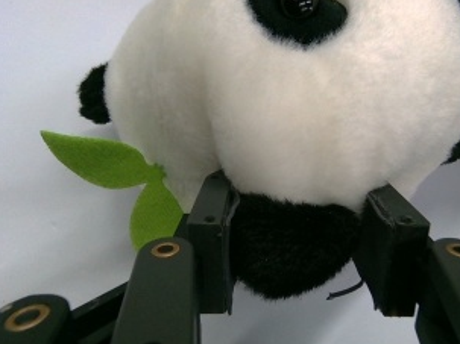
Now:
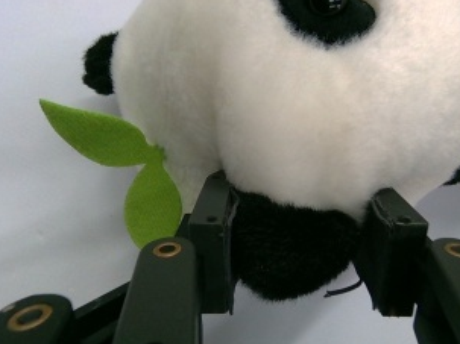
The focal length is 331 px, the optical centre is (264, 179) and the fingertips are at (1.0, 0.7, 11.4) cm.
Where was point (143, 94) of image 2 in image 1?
[138, 117]
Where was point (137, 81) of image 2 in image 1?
[131, 105]
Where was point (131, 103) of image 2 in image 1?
[127, 127]
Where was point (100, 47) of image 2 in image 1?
[93, 79]
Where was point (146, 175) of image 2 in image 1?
[148, 193]
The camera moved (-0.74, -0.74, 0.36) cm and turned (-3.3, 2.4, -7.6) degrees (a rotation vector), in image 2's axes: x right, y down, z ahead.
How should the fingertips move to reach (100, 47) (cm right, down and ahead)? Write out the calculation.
In image 1: (93, 79)
Lens distortion: small
Corrected for the turn = (93, 79) rotated by (3.3, -2.4, 7.6) degrees = (88, 31)
Parallax in y = 31 - 47 = -16 px
Pixels from centre = 31 - 179 = -148 px
Depth = (focal length × move down - pixels from centre × move ahead) / parallax = (331 × (-0.74) - (-148) × 0.36) / (-16) = (-244.94 - (-53.28)) / (-16) = -191.66 / (-16) = 12.0 cm
Right of the camera = (x - centre x) × depth / focal length = (100 - 264) × 12.0 / 331 = -5.9 cm
Down from the camera = (y - centre y) × depth / focal length = (47 - 179) × 12.0 / 331 = -4.8 cm
Offset = (right, down, depth) - fingertips = (-5.9, -4.8, 12.0) - (1.0, 0.7, 11.4) = (-6.9, -5.5, 0.6) cm
Would the fingertips close on that exact spot? no
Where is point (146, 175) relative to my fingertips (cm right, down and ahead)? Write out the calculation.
In image 1: (148, 193)
Lens distortion: small
Corrected for the turn = (148, 193) rotated by (3.3, -2.4, 7.6) degrees = (133, 157)
Parallax in y = 157 - 175 = -18 px
Pixels from centre = 157 - 179 = -22 px
Depth = (focal length × move down - pixels from centre × move ahead) / parallax = (331 × (-0.74) - (-22) × 0.36) / (-18) = (-244.94 - (-7.92)) / (-18) = -237.02 / (-18) = 13.2 cm
Right of the camera = (x - centre x) × depth / focal length = (146 - 264) × 13.2 / 331 = -4.7 cm
Down from the camera = (y - centre y) × depth / focal length = (175 - 179) × 13.2 / 331 = -0.2 cm
Offset = (right, down, depth) - fingertips = (-4.7, -0.2, 13.2) - (1.0, 0.7, 11.4) = (-5.7, -0.9, 1.8) cm
Would the fingertips close on that exact spot? no
